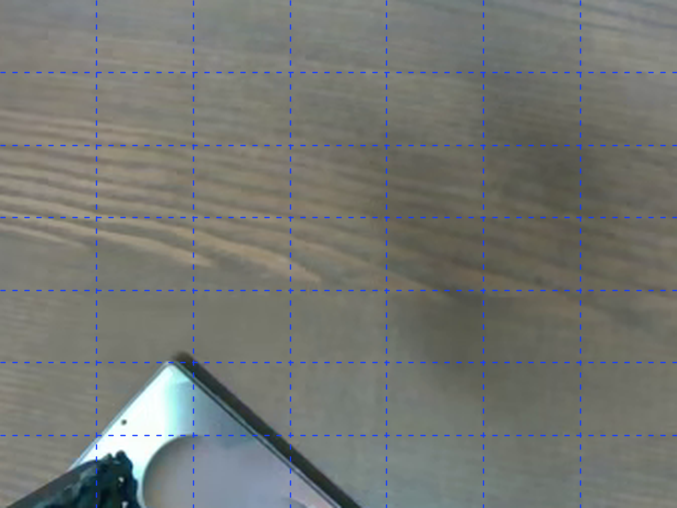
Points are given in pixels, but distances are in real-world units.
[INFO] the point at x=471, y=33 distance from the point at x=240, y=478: 29.4 centimetres
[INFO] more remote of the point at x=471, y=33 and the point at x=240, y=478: the point at x=471, y=33
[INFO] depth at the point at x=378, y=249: 36.6 centimetres
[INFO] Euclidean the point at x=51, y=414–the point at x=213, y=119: 18.7 centimetres
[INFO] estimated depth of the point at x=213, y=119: 41.1 centimetres
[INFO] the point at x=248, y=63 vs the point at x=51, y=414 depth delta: 6.2 centimetres
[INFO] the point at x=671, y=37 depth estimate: 38.8 centimetres
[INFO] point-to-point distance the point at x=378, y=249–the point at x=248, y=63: 15.1 centimetres
